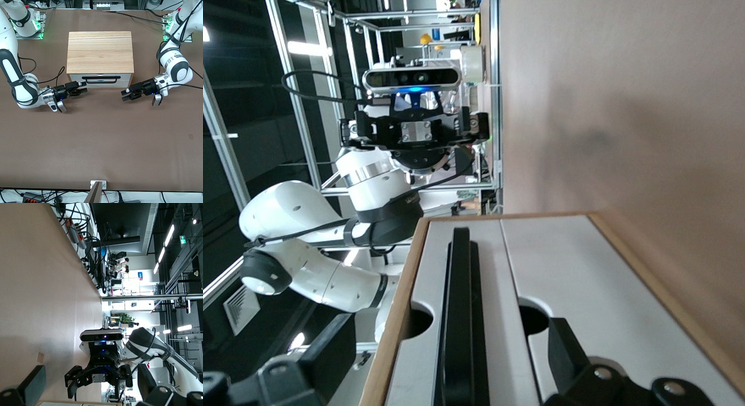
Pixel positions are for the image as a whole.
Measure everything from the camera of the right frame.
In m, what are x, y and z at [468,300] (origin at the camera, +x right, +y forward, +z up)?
(-0.005, 0.197, -0.058)

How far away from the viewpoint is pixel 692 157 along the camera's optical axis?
0.209m

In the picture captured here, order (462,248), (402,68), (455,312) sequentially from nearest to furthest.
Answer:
(455,312), (462,248), (402,68)

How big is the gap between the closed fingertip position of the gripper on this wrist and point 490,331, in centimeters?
4.6

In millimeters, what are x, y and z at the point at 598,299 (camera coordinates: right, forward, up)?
(86, 231, -68)

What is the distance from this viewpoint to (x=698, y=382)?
16.4cm

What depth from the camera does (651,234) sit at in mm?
264

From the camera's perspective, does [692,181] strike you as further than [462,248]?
No

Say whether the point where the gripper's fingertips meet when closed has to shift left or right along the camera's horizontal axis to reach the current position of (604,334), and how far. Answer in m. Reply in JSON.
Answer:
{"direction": "right", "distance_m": 0.089}

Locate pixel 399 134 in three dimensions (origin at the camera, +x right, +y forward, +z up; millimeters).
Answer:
(-90, 381, 81)

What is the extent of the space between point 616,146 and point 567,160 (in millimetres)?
169

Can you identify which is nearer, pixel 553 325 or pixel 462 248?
pixel 553 325

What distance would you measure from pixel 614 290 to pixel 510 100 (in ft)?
3.161

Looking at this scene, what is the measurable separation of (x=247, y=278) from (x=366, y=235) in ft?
0.759

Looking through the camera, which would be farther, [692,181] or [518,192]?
[518,192]

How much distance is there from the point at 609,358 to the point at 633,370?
0.043 feet

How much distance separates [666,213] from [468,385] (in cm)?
18.8

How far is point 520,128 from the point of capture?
89.3 centimetres

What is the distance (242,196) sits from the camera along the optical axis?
1414 mm

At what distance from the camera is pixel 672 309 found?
218mm

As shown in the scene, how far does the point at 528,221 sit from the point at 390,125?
0.191 meters

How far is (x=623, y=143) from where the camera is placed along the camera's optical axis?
0.307 m

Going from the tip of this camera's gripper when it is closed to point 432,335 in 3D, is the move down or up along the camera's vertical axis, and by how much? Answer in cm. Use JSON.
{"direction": "down", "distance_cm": 2.3}

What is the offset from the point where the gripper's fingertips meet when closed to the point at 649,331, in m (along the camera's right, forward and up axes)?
(0.118, 0.036, -0.018)

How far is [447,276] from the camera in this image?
0.257m

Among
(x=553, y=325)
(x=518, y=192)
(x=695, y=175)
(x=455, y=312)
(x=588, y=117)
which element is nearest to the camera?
(x=553, y=325)

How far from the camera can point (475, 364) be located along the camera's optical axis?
0.173m
